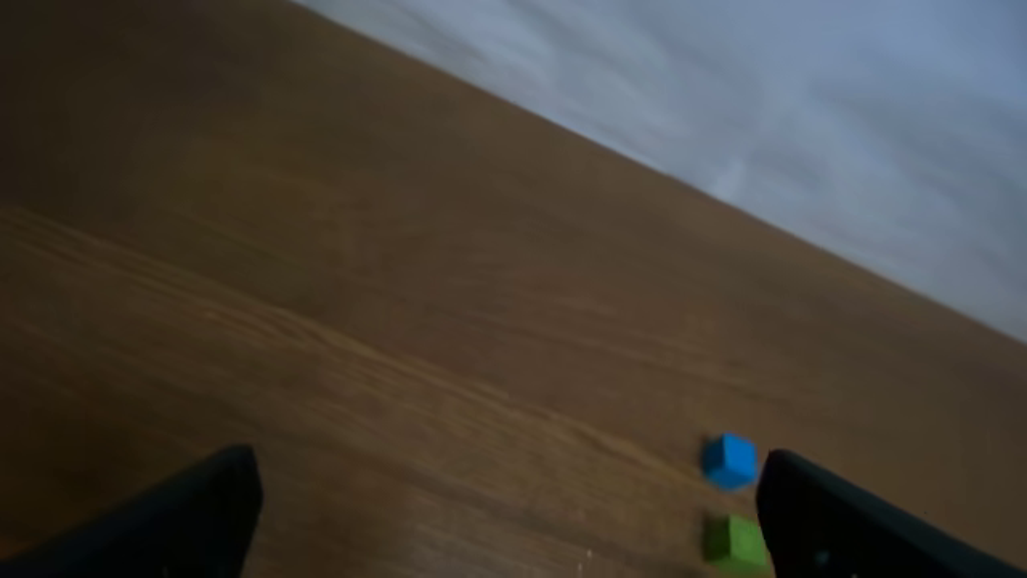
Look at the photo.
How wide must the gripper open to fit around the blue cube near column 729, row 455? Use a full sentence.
The width across the blue cube near column 729, row 455 works out to 0.036 metres.
